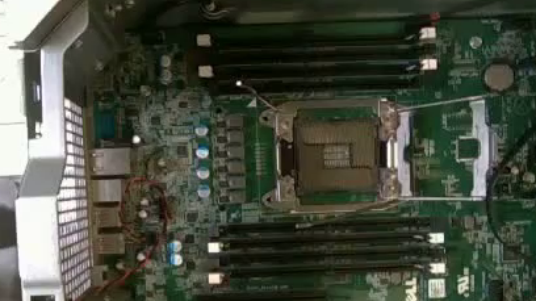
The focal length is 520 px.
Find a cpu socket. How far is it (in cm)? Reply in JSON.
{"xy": [338, 161], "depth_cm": 35.5}
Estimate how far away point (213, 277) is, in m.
0.344
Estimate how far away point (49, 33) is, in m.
0.219
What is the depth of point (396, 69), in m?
0.354
